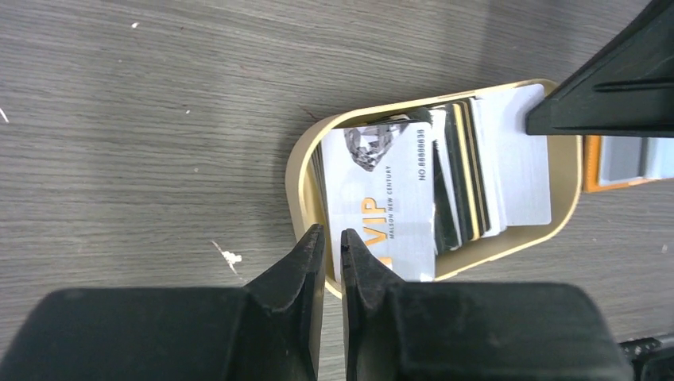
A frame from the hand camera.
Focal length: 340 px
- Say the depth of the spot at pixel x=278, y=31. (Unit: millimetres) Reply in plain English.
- Its depth is about 186 mm.
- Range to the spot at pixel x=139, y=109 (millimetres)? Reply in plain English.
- It's 168 mm away.
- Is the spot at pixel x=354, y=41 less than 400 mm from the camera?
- yes
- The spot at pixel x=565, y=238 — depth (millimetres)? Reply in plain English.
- That's 291 mm.
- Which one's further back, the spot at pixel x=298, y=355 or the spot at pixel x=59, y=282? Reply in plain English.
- The spot at pixel x=59, y=282 is further away.
